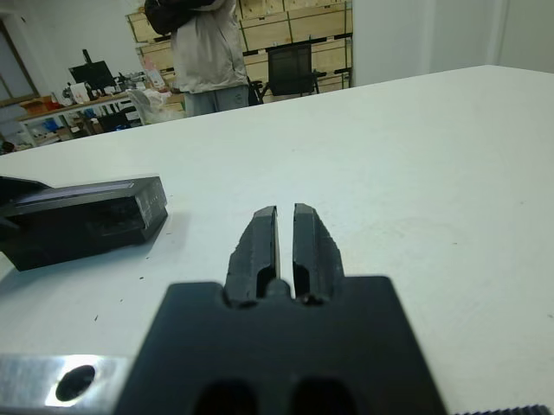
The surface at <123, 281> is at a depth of 0.16 m.
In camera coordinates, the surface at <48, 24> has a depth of 2.80 m.
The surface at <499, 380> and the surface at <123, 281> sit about 0.19 m from each other.
